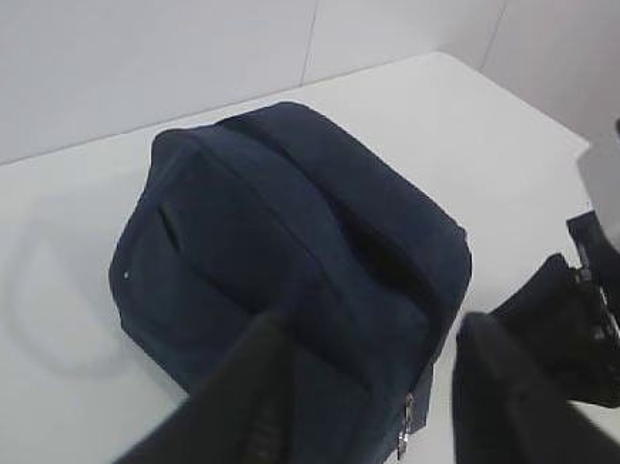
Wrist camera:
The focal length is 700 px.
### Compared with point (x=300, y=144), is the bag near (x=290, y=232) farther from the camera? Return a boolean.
False

